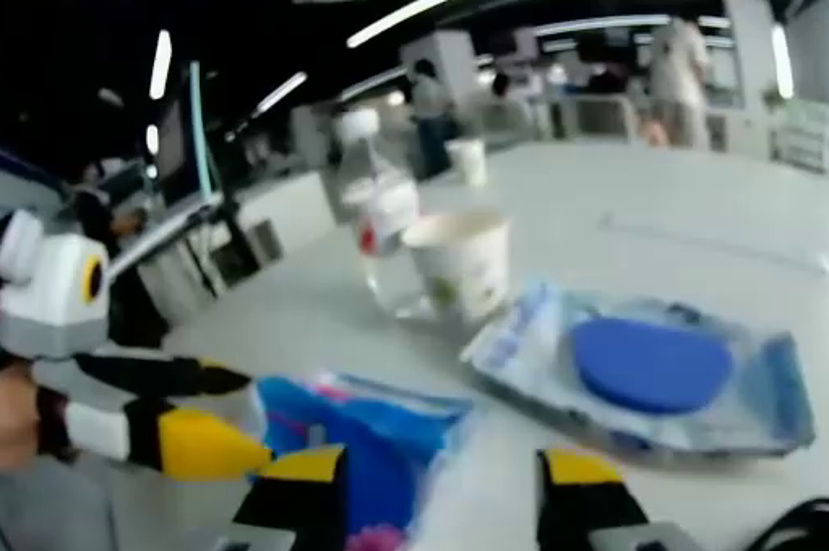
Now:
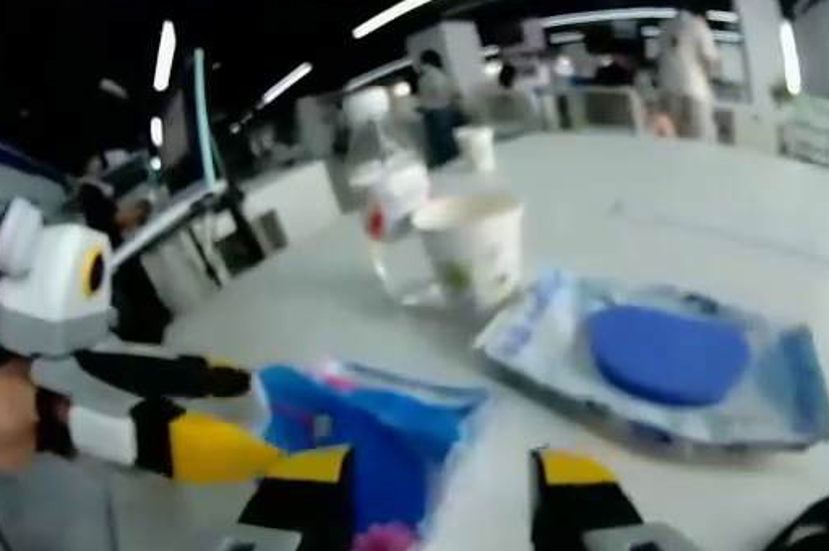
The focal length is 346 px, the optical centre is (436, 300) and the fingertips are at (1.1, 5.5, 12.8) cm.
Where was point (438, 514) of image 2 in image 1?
[425, 517]
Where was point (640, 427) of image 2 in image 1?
[620, 435]
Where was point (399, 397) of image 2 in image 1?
[391, 407]
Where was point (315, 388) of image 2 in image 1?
[310, 398]
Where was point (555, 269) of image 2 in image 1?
[542, 283]
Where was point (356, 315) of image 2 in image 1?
[349, 327]
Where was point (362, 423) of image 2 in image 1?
[355, 433]
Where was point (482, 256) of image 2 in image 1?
[470, 272]
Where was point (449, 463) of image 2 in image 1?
[434, 469]
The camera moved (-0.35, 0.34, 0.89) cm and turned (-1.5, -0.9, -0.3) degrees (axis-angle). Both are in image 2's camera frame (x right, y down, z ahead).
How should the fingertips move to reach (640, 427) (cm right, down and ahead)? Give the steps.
Same point in image 1: (620, 435)
Lens distortion: too large to triangulate
Depth by eye ≈ 13.6 cm
Right of the camera ≈ 9.7 cm
Down from the camera ≈ 6.1 cm
From the fingertips = (right, down, depth) − fingertips = (9.7, 6.1, 13.6) − (1.1, 5.5, 12.8) = (8.6, 0.6, 0.8) cm
If I closed now, would that point be between the fingertips? no
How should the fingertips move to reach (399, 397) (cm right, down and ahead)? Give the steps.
Same point in image 1: (391, 407)
Lens distortion: small
Without the rotation = (391, 407) rotated by (1.5, 0.9, 0.3) degrees = (396, 397)
Shift in x = 396 − 399 = -3 px, too small to triangulate
Depth by eye ≈ 18.5 cm
Right of the camera ≈ -2.0 cm
Down from the camera ≈ 5.4 cm
From the fingertips = (right, down, depth) − fingertips = (-2.0, 5.4, 18.5) − (1.1, 5.5, 12.8) = (-3.1, -0.1, 5.7) cm
If I closed now, would that point be between the fingertips? no
